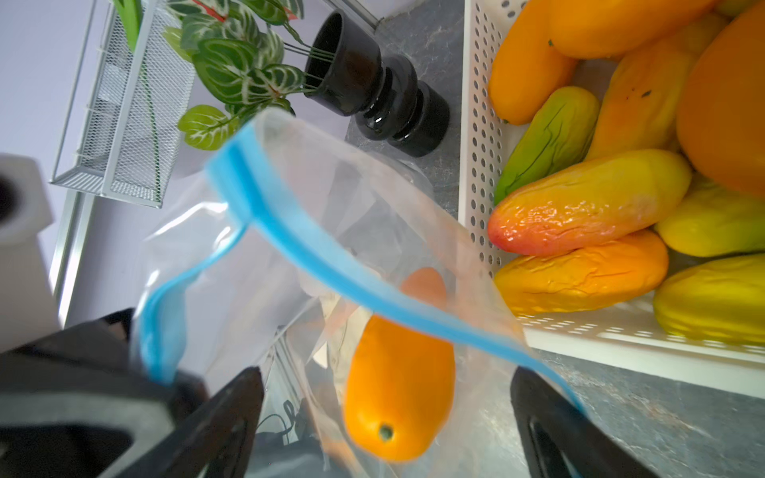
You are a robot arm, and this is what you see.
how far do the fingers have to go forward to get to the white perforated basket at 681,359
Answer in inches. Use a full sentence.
Looking down the gripper's axis, the fingertips are behind the white perforated basket at 681,359 by 1.1 in.
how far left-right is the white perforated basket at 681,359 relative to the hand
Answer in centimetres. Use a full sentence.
The side-to-side move that centers the gripper on the white perforated basket at 681,359 is 14.3 cm to the right.
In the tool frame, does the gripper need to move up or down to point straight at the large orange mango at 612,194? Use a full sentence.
To aim directly at the large orange mango at 612,194, the end effector must shift, in its own frame, up.
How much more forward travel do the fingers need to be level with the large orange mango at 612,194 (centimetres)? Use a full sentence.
Along the gripper's pointing direction, the large orange mango at 612,194 lies ahead of the fingertips by 8.9 cm.
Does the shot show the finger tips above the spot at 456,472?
Yes.
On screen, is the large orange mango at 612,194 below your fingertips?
No.
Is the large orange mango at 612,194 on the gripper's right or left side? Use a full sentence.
Relative to my fingers, the large orange mango at 612,194 is on my right.
